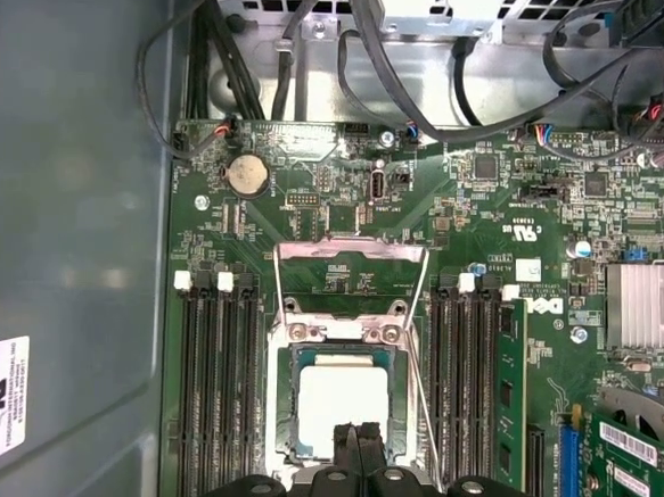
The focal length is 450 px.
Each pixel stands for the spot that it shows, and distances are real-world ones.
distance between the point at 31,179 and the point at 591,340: 25cm
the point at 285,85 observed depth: 25cm
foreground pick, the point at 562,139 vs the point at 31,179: the point at 31,179
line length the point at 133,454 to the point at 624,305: 24cm
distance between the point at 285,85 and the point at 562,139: 15cm
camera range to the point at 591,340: 23cm
